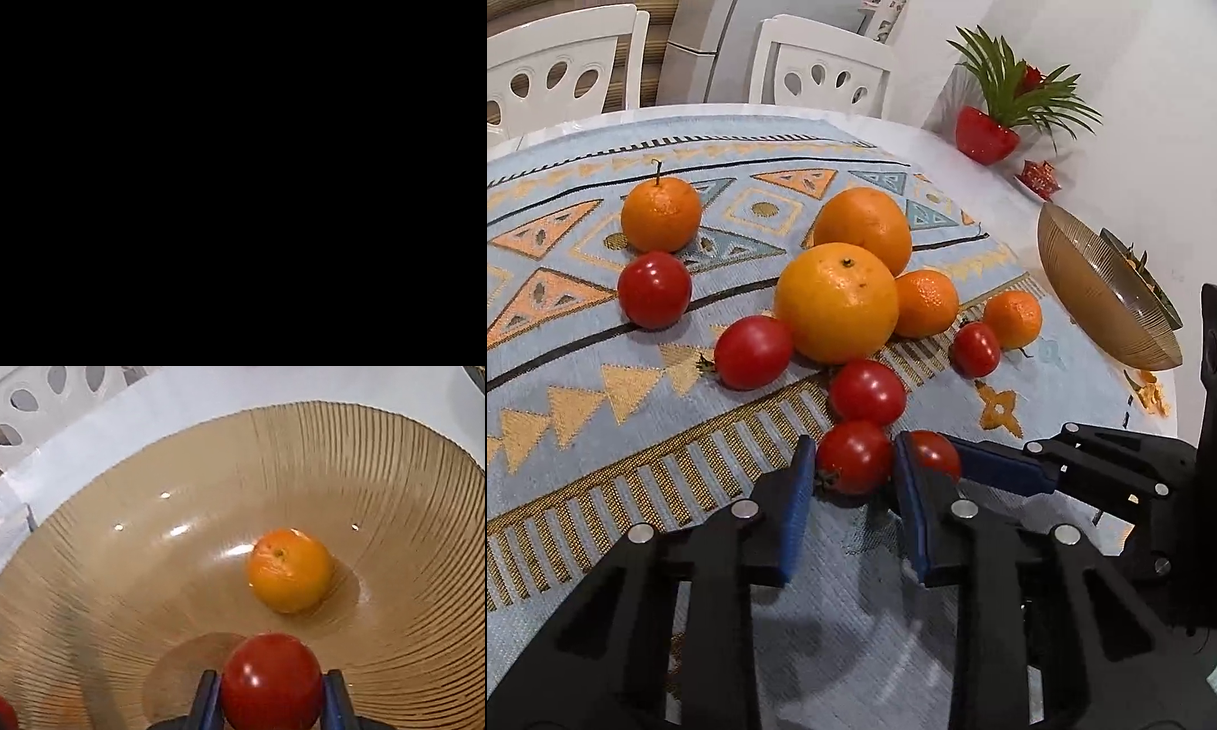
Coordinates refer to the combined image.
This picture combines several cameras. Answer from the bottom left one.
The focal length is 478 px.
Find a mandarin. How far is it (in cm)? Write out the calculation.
Location: (290, 570)
Endpoints: (258, 539), (321, 603)
Apparent size = sqrt((321 - 258)^2 + (603 - 539)^2) = 90 px
Physical size: about 4.7 cm
Distance from the camera = focal length * physical size / apparent size = 478 * 4.7 / 90 = 25.0 cm
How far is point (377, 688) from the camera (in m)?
0.202
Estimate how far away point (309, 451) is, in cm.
26.8
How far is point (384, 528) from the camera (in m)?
0.240
